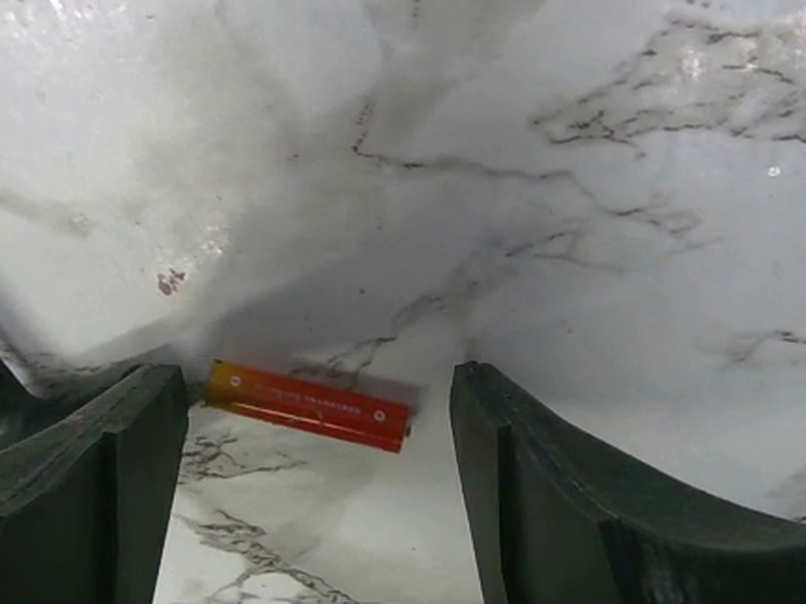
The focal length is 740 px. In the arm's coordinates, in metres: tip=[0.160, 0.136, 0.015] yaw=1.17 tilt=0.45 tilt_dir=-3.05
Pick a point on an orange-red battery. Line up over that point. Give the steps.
Orange-red battery: pixel (356, 417)
Spot straight below the gripper: (326, 361)
Error right in the image ~ 0.007 m
Error up in the image ~ -0.011 m
Image right, in the arm's axes = (cos(yaw), sin(yaw)) = (cos(1.17), sin(1.17)) = (0.390, 0.921)
Image up, in the arm's axes = (-sin(yaw), cos(yaw)) = (-0.921, 0.390)
Move = error right * image right + error up * image up = 0.007 * (0.390, 0.921) + (-0.011) * (-0.921, 0.390) = (0.013, 0.002) m
New position = tip + move = (0.160, 0.136) + (0.013, 0.002) = (0.173, 0.138) m
Length of the move = sqrt(0.013**2 + 0.002**2) = 0.013 m
Lined up before the move (within 0.02 m)? 0.013 < 0.02, so yes
